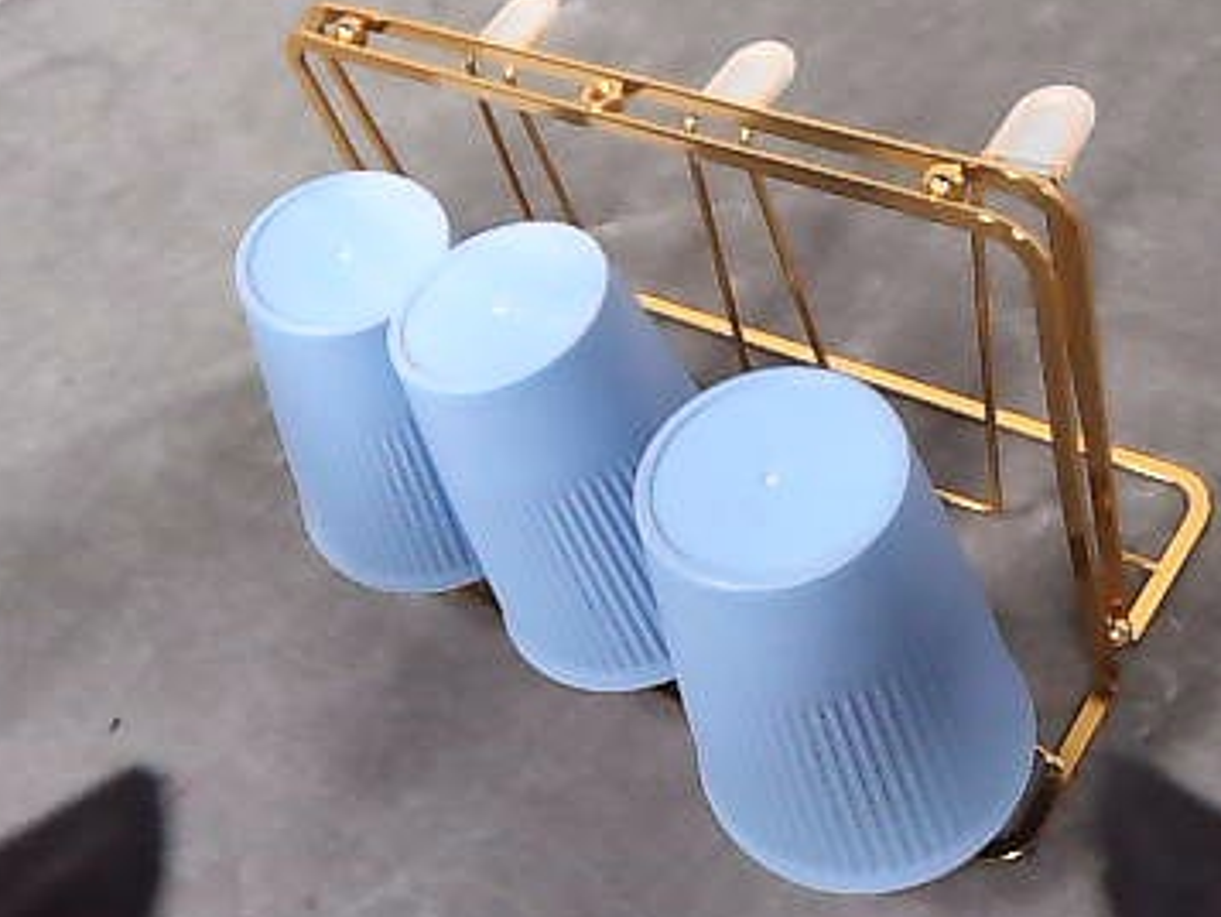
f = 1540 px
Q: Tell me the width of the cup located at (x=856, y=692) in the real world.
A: 0.064 meters
